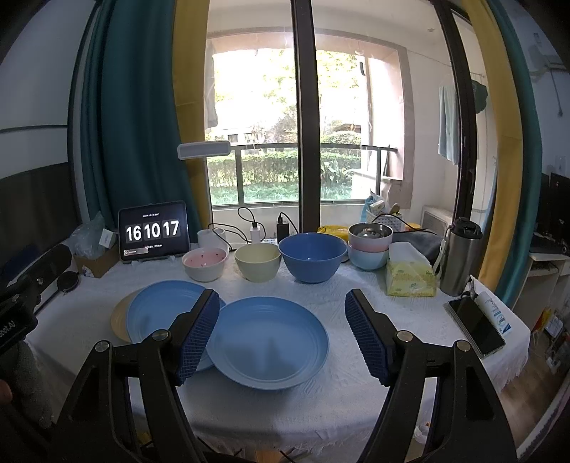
What distance separates the tablet clock near (153, 232) from the camera? (in inches) It's 24.4in away.
What distance separates the tissue pack near (409, 278) from the camera? (in inches) It's 16.4in away.
What distance separates the white-clothed table near (320, 402) from the camera? (in inches) It's 8.9in away.
What distance separates the spot at pixel (351, 339) from the camera? (in inches) It's 13.1in away.
What distance separates the spot at pixel (278, 410) from the camera? (in inches) It's 8.6in away.
